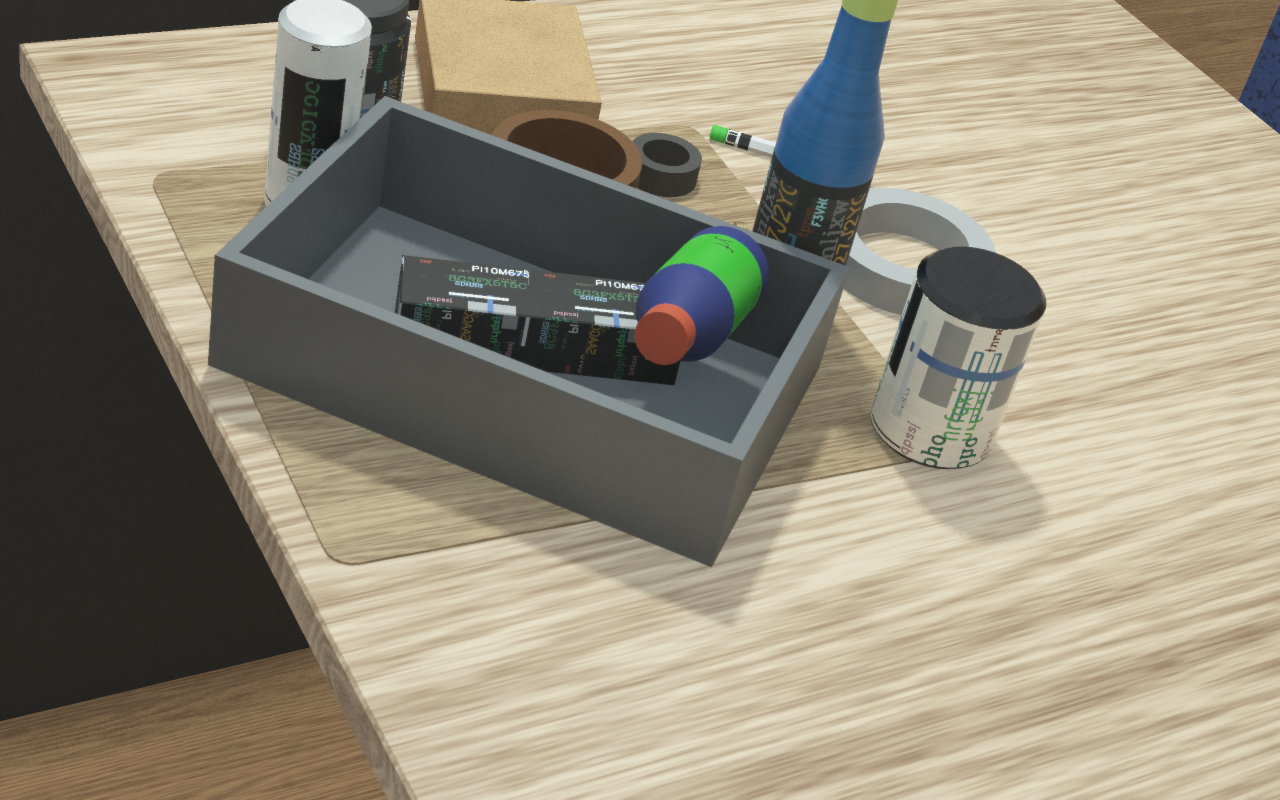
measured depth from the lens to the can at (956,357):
109.8cm
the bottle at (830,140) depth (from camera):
113.1cm
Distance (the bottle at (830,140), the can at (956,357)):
14.3cm
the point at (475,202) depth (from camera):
121.8cm
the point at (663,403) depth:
114.6cm
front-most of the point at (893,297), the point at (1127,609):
the point at (1127,609)
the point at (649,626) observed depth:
101.2cm
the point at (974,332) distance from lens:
108.6cm
